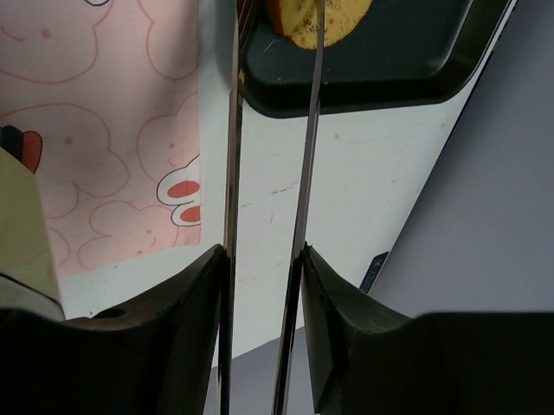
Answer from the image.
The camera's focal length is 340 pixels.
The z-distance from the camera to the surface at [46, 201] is 0.20m.
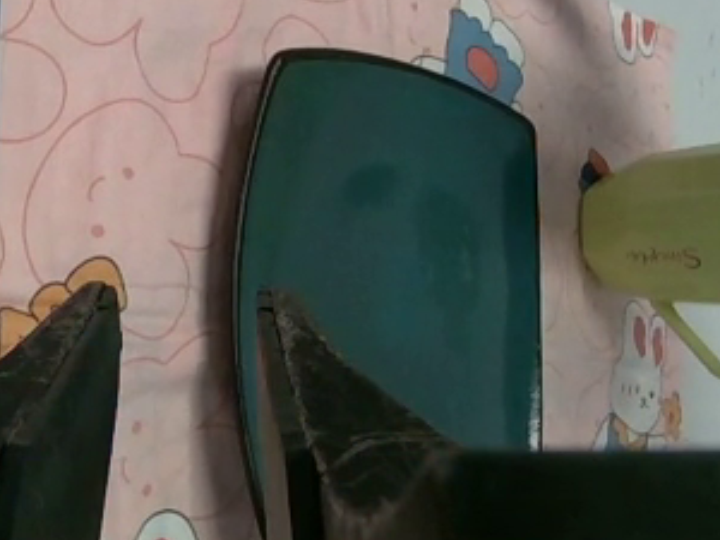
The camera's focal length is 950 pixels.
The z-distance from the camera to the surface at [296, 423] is 0.09m.
